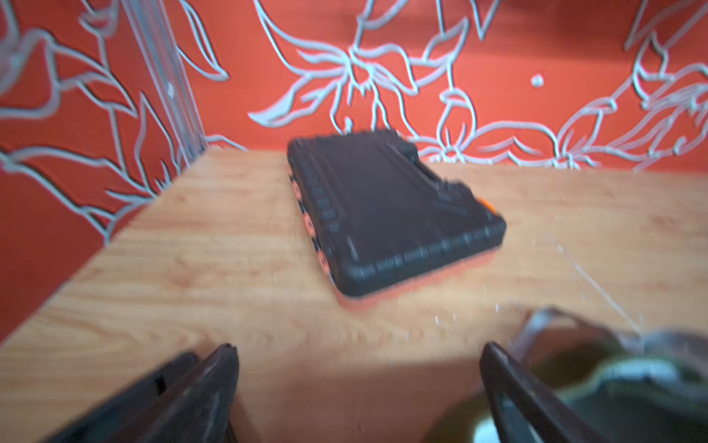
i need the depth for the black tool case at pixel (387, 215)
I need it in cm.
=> About 25.3 centimeters
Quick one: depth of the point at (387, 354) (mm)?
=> About 207 millimeters
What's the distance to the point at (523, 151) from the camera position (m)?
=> About 0.499 meters
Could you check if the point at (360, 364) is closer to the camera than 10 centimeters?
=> No
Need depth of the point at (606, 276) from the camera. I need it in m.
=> About 0.280 meters
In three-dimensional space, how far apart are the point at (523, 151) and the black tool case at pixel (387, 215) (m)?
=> About 0.408 meters
